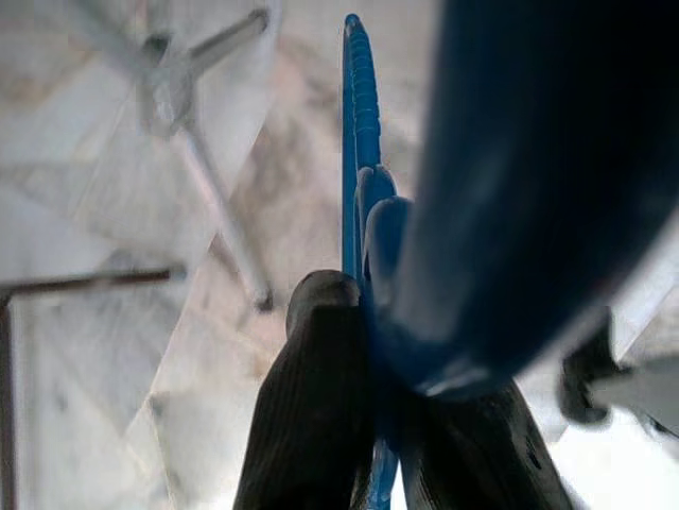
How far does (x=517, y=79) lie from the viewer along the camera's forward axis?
10.8cm

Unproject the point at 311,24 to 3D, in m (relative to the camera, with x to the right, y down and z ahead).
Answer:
(-0.049, -0.356, 0.673)

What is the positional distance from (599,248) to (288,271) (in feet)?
1.95

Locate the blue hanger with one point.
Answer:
(361, 158)

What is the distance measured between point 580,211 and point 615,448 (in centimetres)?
71.2

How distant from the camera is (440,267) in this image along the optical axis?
0.10 meters

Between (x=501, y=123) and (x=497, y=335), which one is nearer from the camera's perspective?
(x=497, y=335)

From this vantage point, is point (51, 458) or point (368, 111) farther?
point (51, 458)

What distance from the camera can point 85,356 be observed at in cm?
71.1

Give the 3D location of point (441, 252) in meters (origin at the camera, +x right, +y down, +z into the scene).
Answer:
(0.023, 0.000, 0.099)

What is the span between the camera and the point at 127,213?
28.05 inches

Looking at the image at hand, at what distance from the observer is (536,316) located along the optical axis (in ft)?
0.28

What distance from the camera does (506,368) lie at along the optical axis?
79 mm

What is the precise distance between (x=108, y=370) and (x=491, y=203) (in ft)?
2.50

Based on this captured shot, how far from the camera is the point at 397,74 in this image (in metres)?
0.67

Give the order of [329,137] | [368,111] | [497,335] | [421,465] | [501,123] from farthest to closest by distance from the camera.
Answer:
[329,137]
[368,111]
[501,123]
[497,335]
[421,465]

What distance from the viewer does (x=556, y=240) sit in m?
0.10

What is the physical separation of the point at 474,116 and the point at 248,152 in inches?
24.02
